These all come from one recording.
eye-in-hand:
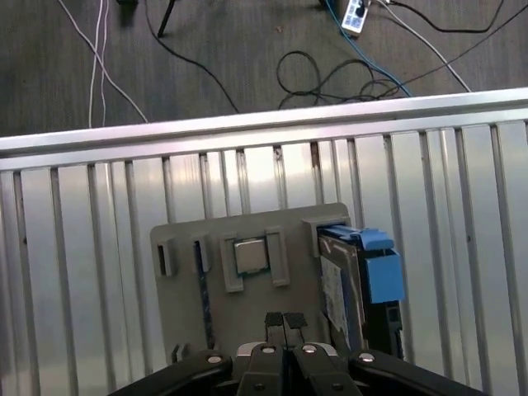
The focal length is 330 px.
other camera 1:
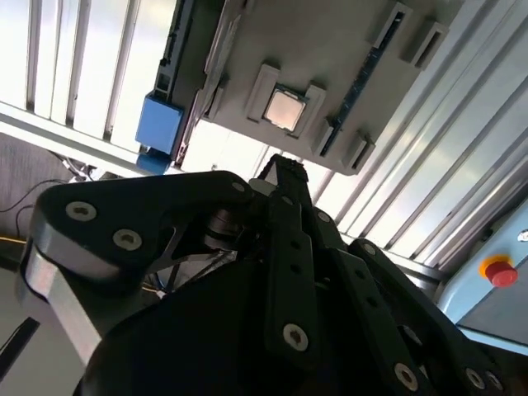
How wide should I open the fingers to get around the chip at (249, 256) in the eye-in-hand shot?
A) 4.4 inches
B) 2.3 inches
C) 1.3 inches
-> C) 1.3 inches
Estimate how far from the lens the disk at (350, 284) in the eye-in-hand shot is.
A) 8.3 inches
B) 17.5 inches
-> A) 8.3 inches
